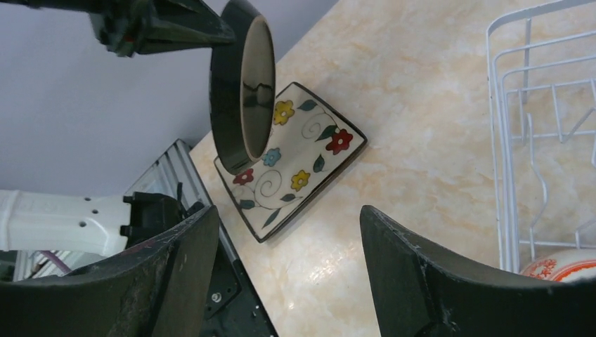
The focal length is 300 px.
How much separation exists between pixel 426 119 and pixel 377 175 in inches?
3.88

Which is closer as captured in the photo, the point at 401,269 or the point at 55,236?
the point at 401,269

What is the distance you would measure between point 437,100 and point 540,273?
248mm

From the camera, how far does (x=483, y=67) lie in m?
0.392

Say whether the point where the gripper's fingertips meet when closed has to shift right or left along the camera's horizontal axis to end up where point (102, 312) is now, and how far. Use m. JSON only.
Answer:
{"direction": "left", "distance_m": 0.034}

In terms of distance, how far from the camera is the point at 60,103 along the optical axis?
1.770ft

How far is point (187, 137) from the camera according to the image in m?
0.704

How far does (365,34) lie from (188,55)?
344 millimetres

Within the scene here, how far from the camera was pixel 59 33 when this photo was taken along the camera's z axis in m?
0.484

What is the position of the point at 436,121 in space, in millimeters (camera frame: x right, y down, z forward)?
(178, -63, 392)

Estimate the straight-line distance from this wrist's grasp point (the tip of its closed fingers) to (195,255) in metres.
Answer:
0.051

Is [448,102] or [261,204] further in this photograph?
[261,204]

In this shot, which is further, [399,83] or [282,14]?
[282,14]

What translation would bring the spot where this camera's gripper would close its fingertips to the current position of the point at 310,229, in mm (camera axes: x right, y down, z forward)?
(20, 61, 267)

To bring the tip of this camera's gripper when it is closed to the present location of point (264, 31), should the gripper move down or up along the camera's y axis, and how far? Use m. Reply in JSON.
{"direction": "up", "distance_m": 0.182}

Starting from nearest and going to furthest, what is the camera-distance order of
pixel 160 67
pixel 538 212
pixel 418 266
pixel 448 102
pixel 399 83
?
pixel 418 266 → pixel 538 212 → pixel 448 102 → pixel 399 83 → pixel 160 67

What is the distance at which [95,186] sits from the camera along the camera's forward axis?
662mm

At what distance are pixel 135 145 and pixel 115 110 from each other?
89mm

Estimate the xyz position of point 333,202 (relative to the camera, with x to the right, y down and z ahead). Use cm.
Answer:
(4.8, 4.4, 41.7)

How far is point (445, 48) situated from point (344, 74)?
0.159 meters

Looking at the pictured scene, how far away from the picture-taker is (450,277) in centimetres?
6.7

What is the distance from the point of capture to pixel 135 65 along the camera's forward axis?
1.853 ft

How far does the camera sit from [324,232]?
0.403 meters

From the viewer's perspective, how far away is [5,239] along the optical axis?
1.016 feet

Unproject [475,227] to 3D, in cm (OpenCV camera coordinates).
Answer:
(18.6, 6.0, 31.6)

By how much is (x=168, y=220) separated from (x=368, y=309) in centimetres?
26.7

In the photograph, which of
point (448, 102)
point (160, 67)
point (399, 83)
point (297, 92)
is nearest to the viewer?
point (448, 102)
